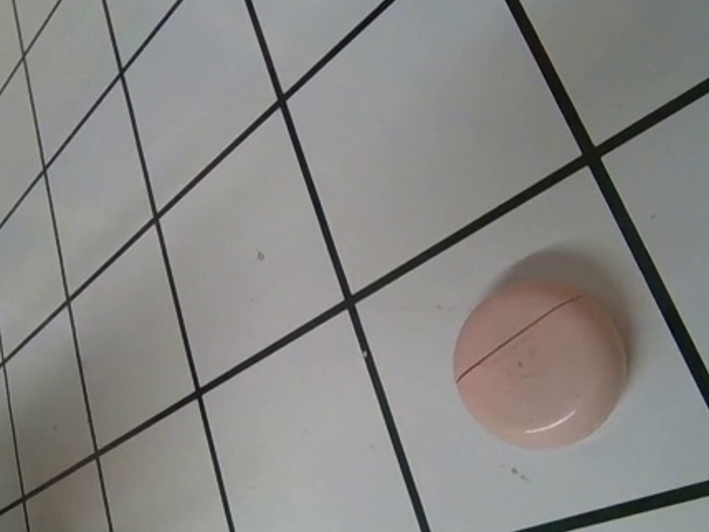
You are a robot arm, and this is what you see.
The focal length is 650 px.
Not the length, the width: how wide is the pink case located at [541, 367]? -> 4.9 cm.
